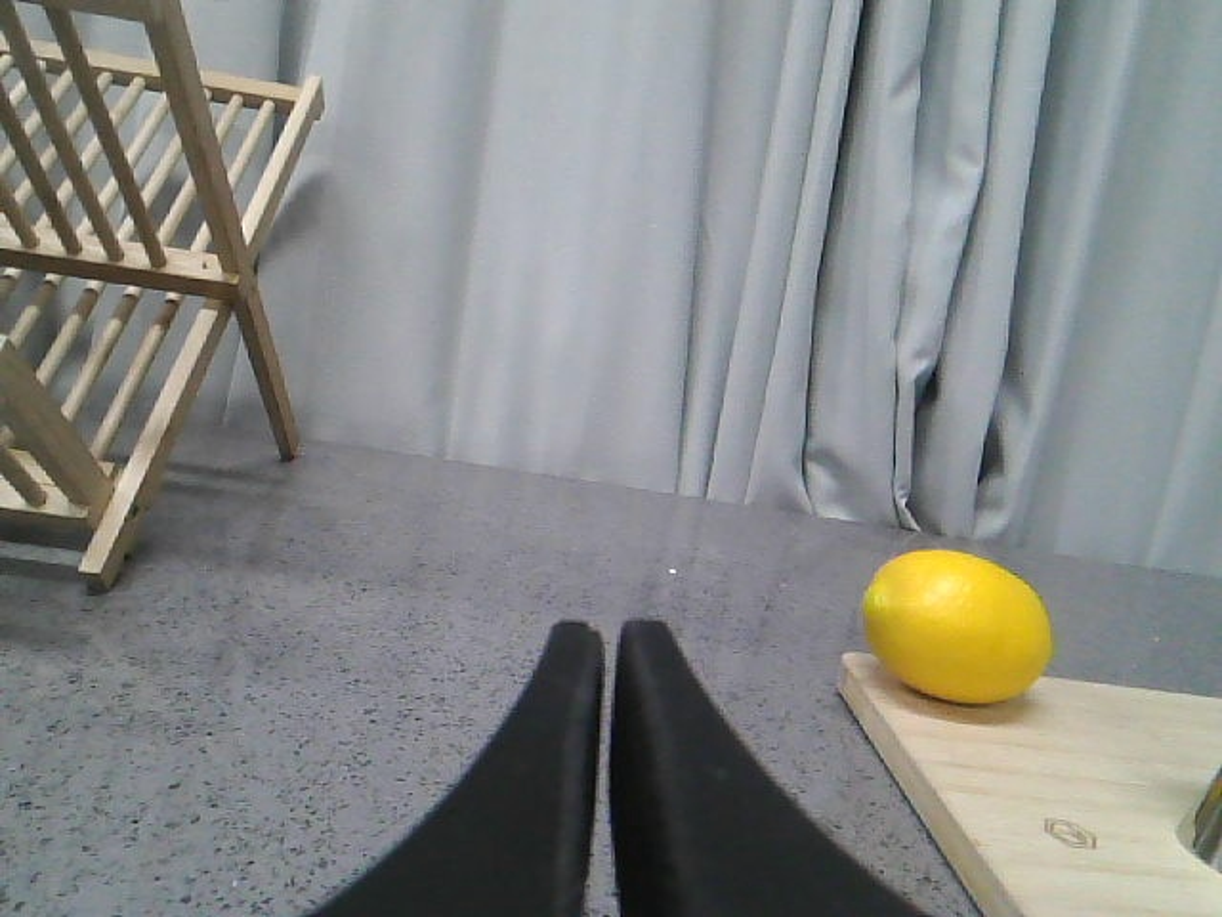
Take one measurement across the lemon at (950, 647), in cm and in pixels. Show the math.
Actual size ≈ 6.3 cm
Opposite edges: (934, 696), (980, 558)
Size in pixels = √((980 − 934)² + (696 − 558)²) = 145 px
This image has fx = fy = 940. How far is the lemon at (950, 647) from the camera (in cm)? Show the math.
Depth = focal length × actual size / size in pixels = 940 × 6.3 / 145 = 40.8 cm
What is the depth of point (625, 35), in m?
0.724
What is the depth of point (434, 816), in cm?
7.3
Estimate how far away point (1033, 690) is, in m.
0.449
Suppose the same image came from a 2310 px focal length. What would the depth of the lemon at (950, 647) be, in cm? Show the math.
Depth = focal length × actual size / size in pixels = 2310 × 6.3 / 145 = 100.4 cm
